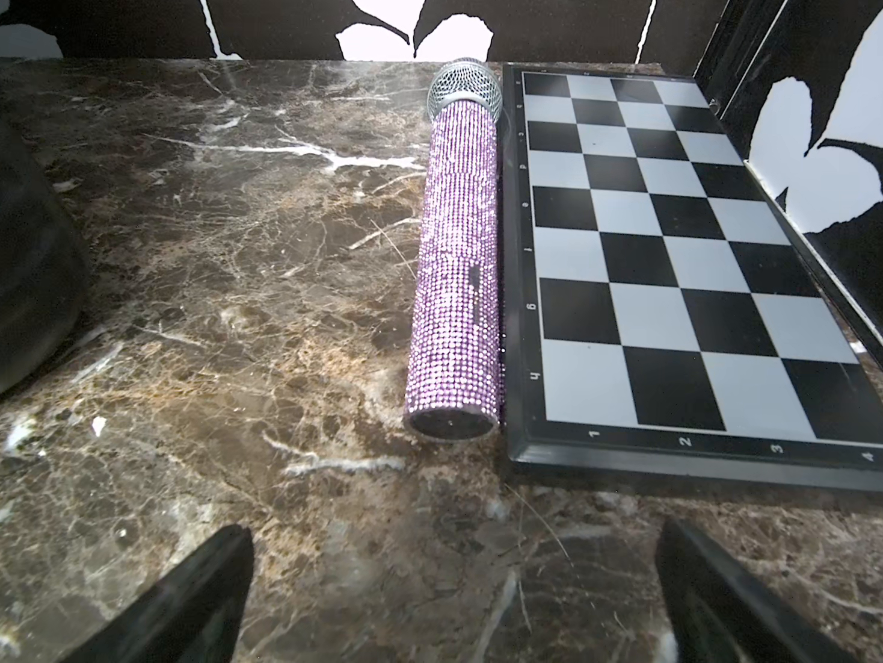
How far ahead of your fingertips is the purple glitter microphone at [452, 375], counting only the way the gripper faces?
5.9 centimetres
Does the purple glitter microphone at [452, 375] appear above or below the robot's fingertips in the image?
above
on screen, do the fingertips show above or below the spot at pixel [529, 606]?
above
